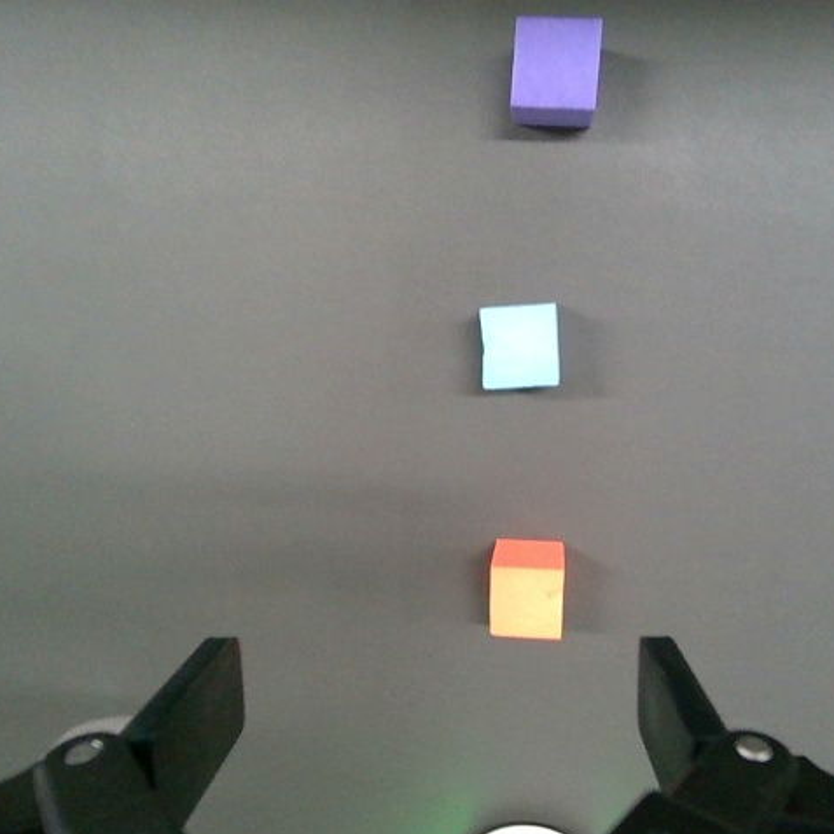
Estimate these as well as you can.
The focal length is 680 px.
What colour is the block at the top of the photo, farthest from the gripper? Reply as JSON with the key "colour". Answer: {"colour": "purple"}
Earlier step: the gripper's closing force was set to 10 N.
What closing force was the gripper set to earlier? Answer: 10 N
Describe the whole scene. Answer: Three blocks, coloured purple, light blue and orange, are spaced out in a rough line on a plain grey surface. Two black gripper fingers reach in from the bottom corners, and part of a white rounded object shows at the bottom edge.
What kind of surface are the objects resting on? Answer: They are resting on a plain, flat grey surface.
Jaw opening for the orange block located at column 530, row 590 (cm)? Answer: 6.2
